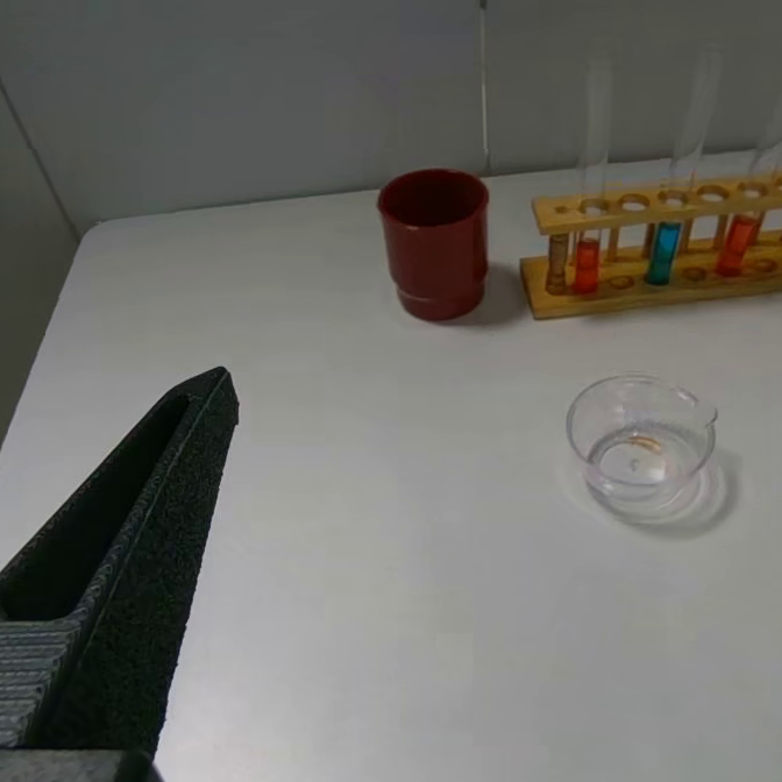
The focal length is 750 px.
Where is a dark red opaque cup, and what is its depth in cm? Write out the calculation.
Pixel: (434, 199)
Edge pixels: (427, 170), (454, 316)
Apparent size = sqrt((454 - 427)**2 + (316 - 170)**2) = 148 px
Physical size ~ 11.3 cm
Distance from the camera = focal length * physical size / apparent size = 750 * 11.3 / 148 = 57.3 cm
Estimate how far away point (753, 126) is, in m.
0.74
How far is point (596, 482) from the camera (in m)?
0.47
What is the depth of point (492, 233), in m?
0.66
